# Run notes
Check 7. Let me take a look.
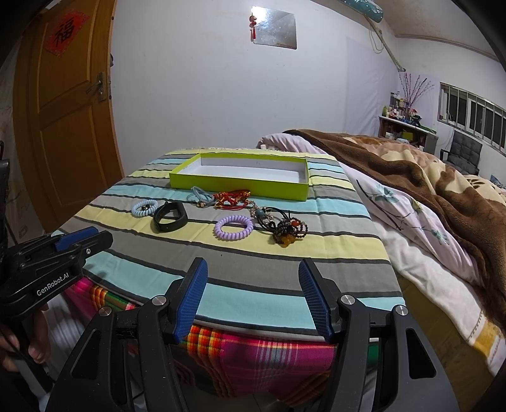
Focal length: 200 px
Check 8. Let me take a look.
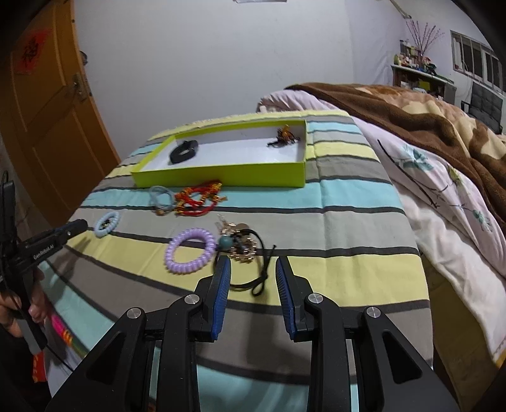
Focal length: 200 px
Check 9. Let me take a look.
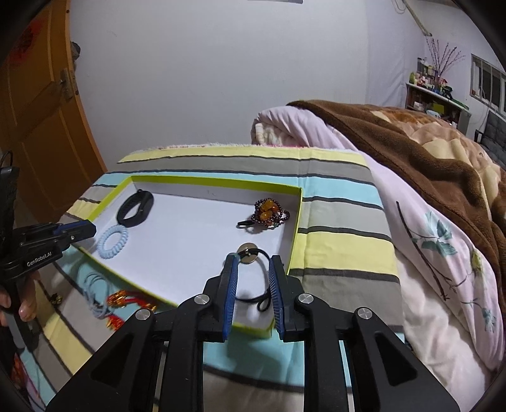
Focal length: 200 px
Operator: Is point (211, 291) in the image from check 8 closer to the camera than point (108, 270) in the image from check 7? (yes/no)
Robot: yes
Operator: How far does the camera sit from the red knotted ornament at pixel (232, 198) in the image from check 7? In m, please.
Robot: 0.350 metres
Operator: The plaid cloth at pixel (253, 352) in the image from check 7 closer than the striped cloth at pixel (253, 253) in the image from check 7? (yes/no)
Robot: yes
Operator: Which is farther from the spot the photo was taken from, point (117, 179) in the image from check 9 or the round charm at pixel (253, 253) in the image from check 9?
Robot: point (117, 179) in the image from check 9
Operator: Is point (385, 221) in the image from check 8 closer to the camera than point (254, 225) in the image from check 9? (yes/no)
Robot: yes
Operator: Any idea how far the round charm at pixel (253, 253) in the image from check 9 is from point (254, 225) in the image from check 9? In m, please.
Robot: 0.040 metres
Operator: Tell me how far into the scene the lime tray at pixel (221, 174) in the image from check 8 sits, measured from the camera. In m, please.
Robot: 0.235 metres
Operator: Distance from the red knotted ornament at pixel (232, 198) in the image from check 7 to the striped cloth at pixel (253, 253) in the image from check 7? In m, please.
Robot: 0.144 metres
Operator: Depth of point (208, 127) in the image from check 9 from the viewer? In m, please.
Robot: 1.191 metres
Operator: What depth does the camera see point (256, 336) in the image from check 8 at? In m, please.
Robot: 0.116 metres
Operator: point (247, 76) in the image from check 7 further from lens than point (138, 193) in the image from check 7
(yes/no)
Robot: yes
